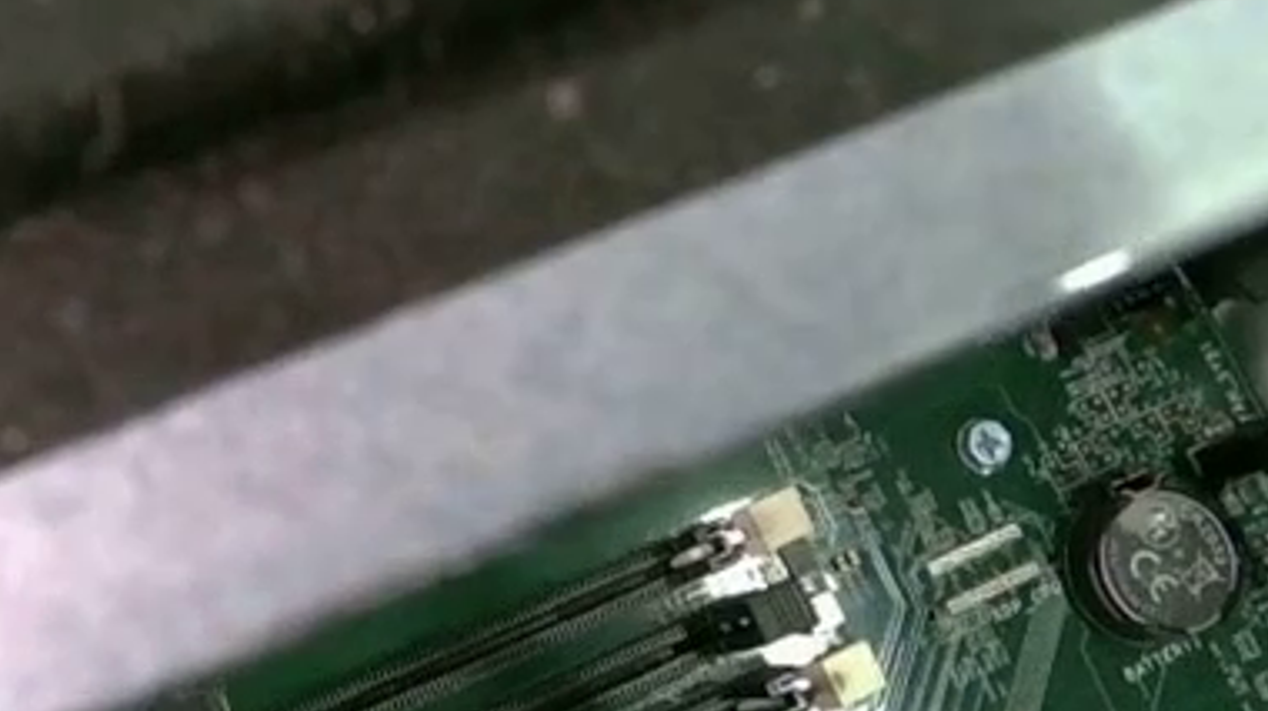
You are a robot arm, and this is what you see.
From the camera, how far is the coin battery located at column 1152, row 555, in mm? 180mm.
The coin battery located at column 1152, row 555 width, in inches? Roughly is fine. 1in.
